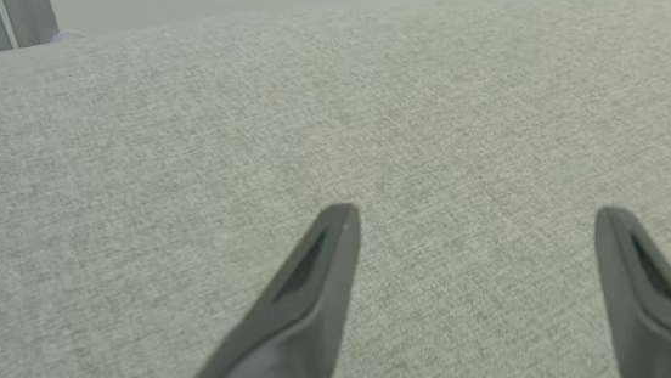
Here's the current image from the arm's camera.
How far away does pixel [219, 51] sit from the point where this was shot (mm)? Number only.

281

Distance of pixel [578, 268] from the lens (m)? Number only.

0.160

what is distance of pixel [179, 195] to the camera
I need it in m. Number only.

0.191

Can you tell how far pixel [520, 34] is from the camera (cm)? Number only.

28.9

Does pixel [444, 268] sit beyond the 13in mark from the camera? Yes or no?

no

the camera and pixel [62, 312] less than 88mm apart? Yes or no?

no

